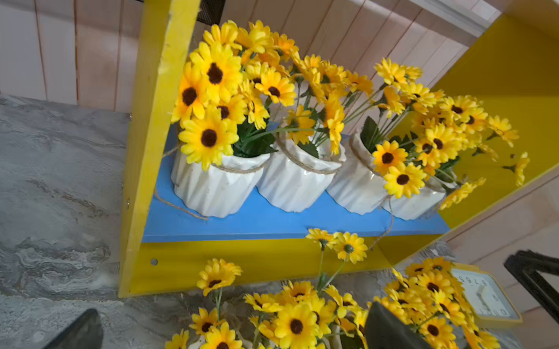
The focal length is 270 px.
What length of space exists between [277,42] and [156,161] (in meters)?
0.170

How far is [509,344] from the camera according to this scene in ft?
2.031

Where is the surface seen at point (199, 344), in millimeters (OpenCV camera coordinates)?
(-68, 133, 218)

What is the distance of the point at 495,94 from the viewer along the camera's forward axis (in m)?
0.454

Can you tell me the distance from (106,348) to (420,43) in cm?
78.5

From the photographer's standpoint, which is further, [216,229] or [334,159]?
[334,159]

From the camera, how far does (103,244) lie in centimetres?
32.9

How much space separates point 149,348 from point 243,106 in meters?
0.286

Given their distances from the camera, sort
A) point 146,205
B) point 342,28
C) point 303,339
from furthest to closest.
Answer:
point 342,28 → point 303,339 → point 146,205

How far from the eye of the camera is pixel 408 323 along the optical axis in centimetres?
30.9

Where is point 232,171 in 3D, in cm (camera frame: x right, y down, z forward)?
(-4.4, -0.2, 23.5)

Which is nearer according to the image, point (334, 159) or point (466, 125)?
point (334, 159)

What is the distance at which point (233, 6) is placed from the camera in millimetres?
446

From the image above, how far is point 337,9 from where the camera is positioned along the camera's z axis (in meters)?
0.525

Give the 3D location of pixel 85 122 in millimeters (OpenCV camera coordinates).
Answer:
(-356, -90, 432)

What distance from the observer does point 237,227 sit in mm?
283

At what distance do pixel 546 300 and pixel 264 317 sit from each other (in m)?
0.279

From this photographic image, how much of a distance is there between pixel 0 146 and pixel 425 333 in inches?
24.35

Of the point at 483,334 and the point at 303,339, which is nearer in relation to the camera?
the point at 303,339

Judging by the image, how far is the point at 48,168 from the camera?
13.76 inches

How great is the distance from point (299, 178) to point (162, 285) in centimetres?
21.8

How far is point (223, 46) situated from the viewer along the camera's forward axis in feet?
0.553

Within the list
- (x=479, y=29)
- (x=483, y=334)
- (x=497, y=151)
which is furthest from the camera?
(x=479, y=29)
